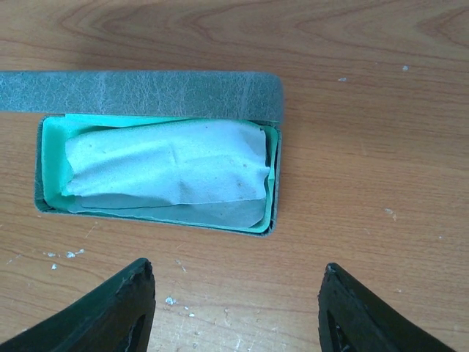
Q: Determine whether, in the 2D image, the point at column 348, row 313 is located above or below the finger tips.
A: The point at column 348, row 313 appears below the finger tips in the 2D image.
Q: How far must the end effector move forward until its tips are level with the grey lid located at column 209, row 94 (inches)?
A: 1.4 inches ahead.
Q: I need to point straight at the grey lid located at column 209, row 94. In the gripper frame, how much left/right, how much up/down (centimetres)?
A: Go 1.1 centimetres to the left and 5.1 centimetres up.
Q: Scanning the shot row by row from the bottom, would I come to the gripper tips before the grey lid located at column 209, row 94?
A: Yes.
